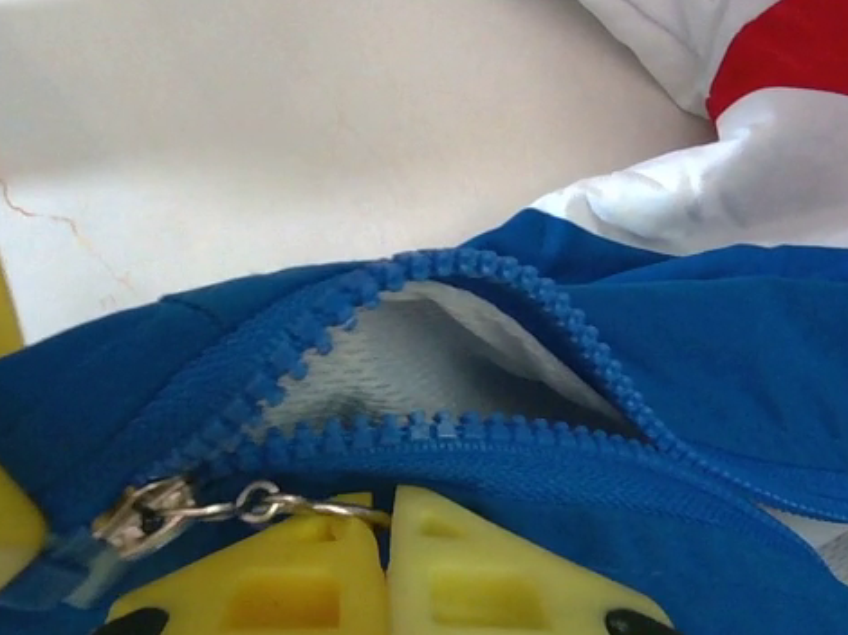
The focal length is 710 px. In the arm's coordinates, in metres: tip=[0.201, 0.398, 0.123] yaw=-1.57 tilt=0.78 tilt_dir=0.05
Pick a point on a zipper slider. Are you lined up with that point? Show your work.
Zipper slider: at (141, 515)
Spot straight below the gripper: (404, 516)
Offset right in the image ≈ -0.027 m
Offset up in the image ≈ 0.002 m
Image right, in the arm's axes = (cos(yaw), sin(yaw)) = (cos(-1.57), sin(-1.57)) = (0.001, -1.000)
Image up, in the arm's axes = (-sin(yaw), cos(yaw)) = (1.000, 0.001)
Move = offset right × image right + offset up × image up = -0.027 × (0.001, -1.000) + 0.002 × (1.000, 0.001) = (0.002, 0.027) m
Goal = tip + move = (0.201, 0.398) + (0.002, 0.027) = (0.203, 0.425) m
Length of the move = √(0.002² + 0.027²) = 0.027 m
Lined up (within 0.02 m)? 0.027 ≥ 0.02, so no
